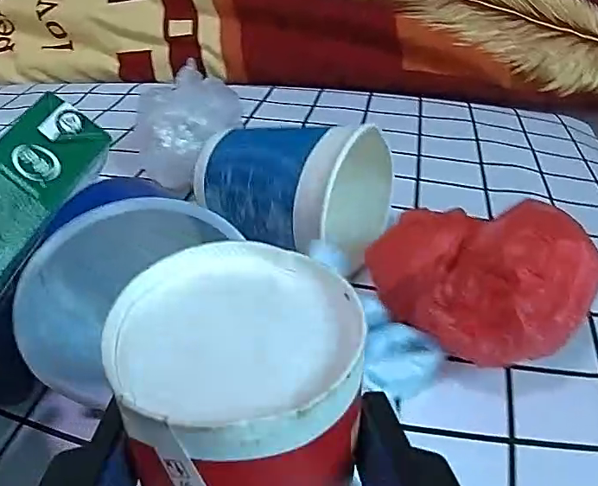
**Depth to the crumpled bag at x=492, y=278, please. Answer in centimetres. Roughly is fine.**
Close to 18 centimetres.

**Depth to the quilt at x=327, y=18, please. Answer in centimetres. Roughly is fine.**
Close to 49 centimetres.

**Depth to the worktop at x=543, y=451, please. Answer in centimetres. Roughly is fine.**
Close to 17 centimetres.

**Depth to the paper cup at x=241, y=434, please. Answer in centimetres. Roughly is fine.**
Close to 8 centimetres.

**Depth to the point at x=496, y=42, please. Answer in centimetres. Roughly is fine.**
Close to 46 centimetres.

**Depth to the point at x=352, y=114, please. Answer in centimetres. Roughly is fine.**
Close to 43 centimetres.

